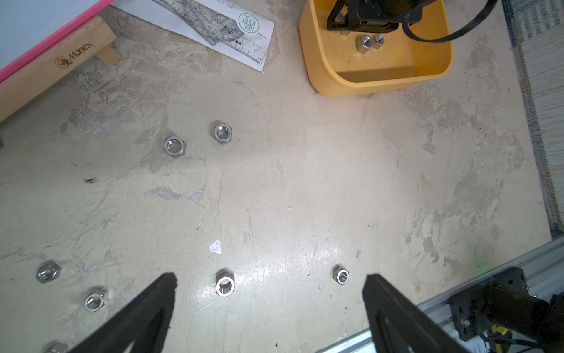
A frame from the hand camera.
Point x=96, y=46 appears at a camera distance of 20.0 centimeters.
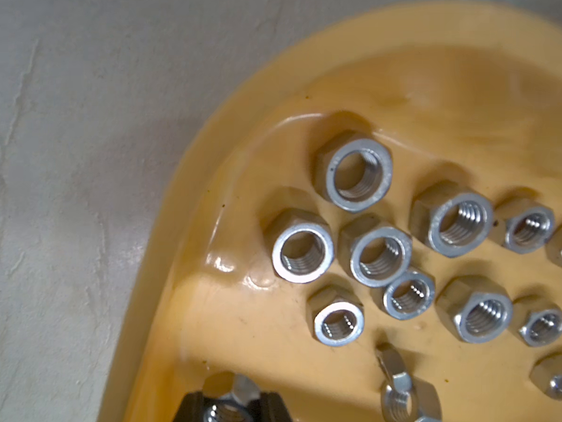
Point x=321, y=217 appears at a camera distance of 12.4 centimeters.
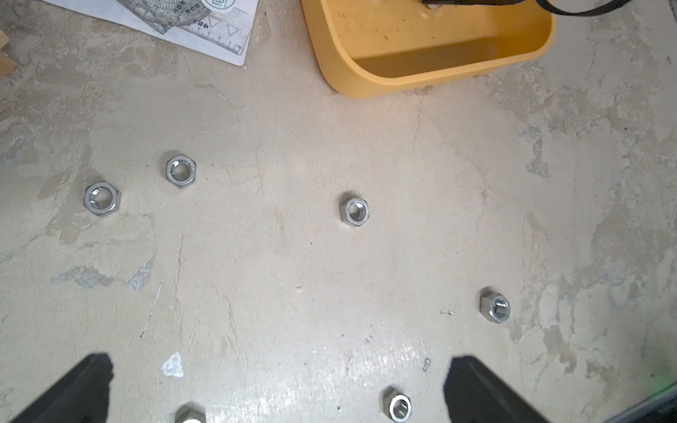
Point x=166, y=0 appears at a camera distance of 27.5 centimeters.
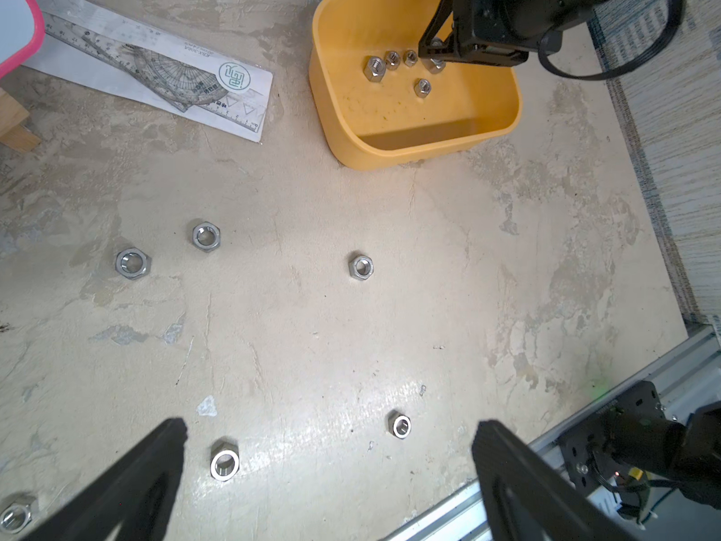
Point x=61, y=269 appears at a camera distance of 22.7 centimeters.
